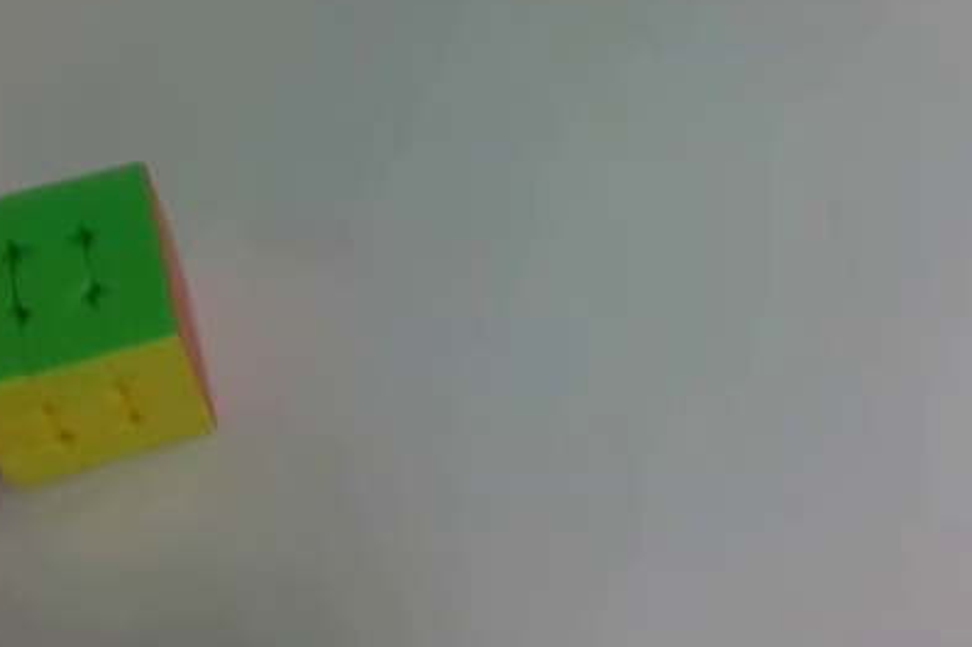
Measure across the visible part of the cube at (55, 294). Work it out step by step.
True size ≈ 7.1 cm
Edges: (29, 191), (97, 461)
Apparent size = √((97 - 29)² + (461 - 191)²) = 278 px
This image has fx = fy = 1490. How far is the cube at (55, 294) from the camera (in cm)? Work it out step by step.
Depth = focal length · true size / apparent size = 1490 · 7.1 / 278 = 38.1 cm
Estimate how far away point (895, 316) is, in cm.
41.5
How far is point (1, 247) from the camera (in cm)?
36.4
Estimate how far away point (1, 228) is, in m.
0.367
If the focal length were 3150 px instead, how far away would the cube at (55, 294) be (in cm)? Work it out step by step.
Depth = focal length · true size / apparent size = 3150 · 7.1 / 278 = 80.4 cm
